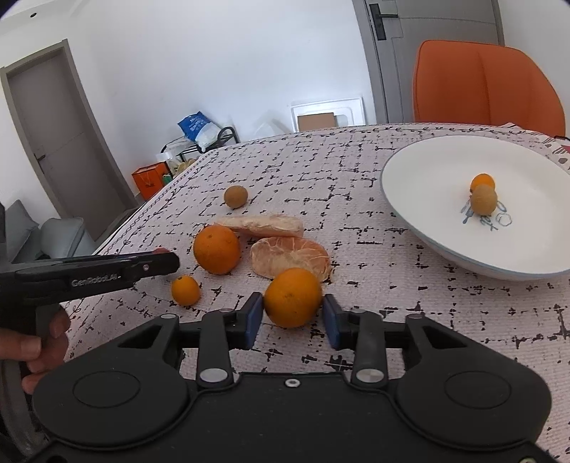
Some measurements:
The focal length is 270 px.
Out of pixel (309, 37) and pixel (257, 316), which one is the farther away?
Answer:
Pixel (309, 37).
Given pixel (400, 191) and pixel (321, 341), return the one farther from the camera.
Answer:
Pixel (400, 191).
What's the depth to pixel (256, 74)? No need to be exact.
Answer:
151 cm.
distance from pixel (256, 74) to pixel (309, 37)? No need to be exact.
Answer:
44 cm.
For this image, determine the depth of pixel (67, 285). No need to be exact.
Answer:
11 cm.
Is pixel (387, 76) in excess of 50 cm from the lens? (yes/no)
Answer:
Yes.
